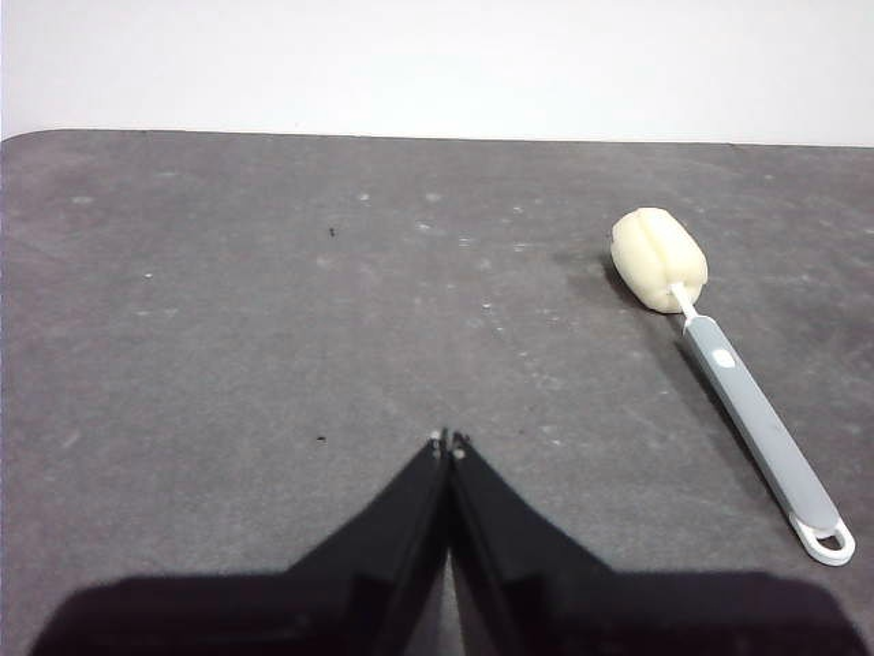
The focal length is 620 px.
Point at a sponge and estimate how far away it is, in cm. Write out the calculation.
Pixel: (653, 252)
Endpoints: (627, 282), (690, 235)
Size in the image = sqrt((690 - 627)^2 + (282 - 235)^2) = 79 px
Physical size: about 5.0 cm
Depth = focal length * physical size / size in the image = 620 * 5.0 / 79 = 39.2 cm
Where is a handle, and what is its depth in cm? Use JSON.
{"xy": [806, 502], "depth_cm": 27.2}
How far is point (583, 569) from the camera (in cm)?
7.8
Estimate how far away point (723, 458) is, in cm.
30.8
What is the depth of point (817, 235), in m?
0.564
